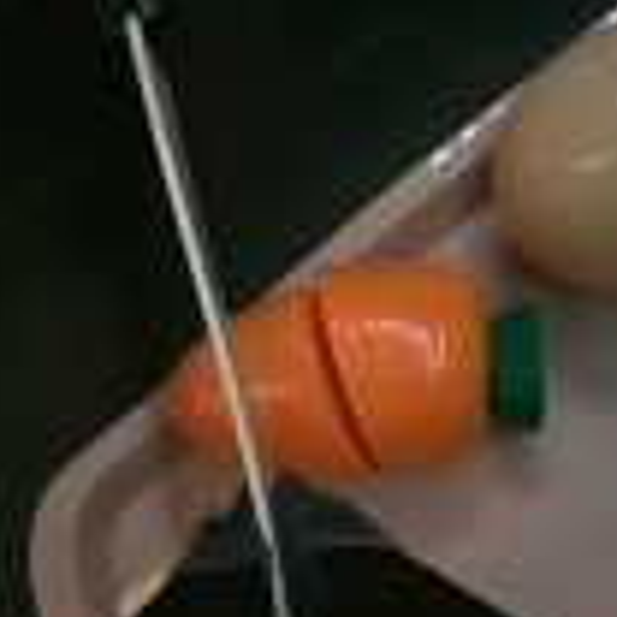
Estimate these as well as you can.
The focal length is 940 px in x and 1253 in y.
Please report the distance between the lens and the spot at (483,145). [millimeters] 242 millimeters.
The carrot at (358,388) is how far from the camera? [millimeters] 219 millimeters.
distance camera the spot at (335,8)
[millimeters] 275 millimeters.
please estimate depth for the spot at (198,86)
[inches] 11 inches.
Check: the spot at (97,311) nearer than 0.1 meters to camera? No.
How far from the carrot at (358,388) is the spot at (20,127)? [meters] 0.13 meters.
